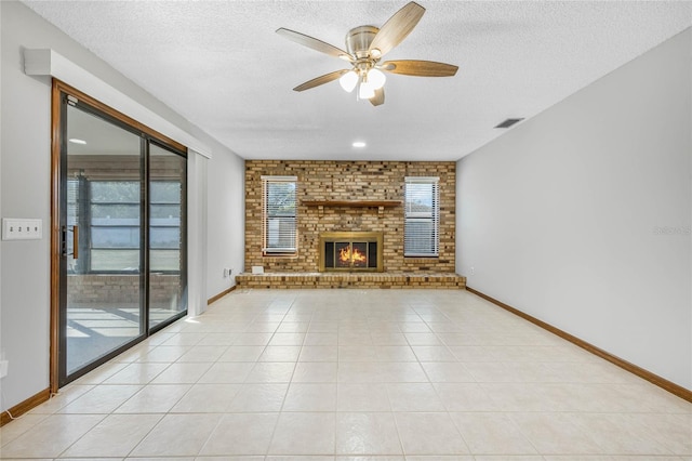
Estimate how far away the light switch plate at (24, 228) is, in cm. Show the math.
Edge pixels: (2, 229), (42, 229)
Physical span ≈ 24.1 cm
Apparent span = 42 − 2 = 40 px
Focal length ≈ 330 px
Depth = focal length × physical span ÷ apparent span = 330 × 24.1 ÷ 40 = 198.8 cm
